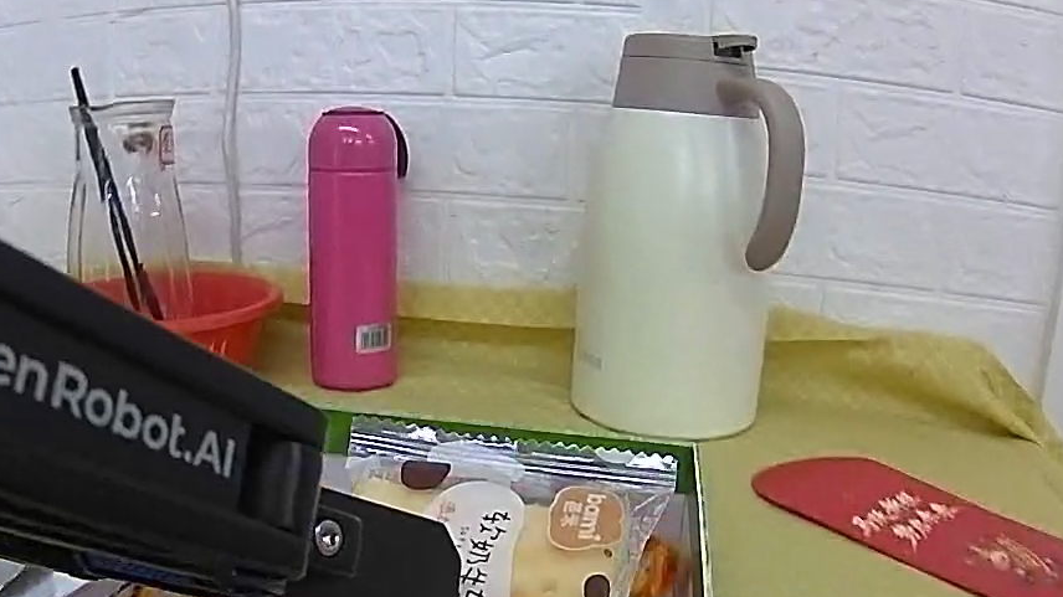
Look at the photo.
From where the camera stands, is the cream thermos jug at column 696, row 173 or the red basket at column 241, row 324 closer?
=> The cream thermos jug
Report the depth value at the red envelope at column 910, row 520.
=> Around 0.464 metres
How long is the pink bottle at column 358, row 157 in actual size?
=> Around 0.202 metres
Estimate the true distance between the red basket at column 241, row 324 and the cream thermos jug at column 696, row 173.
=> Around 0.318 metres
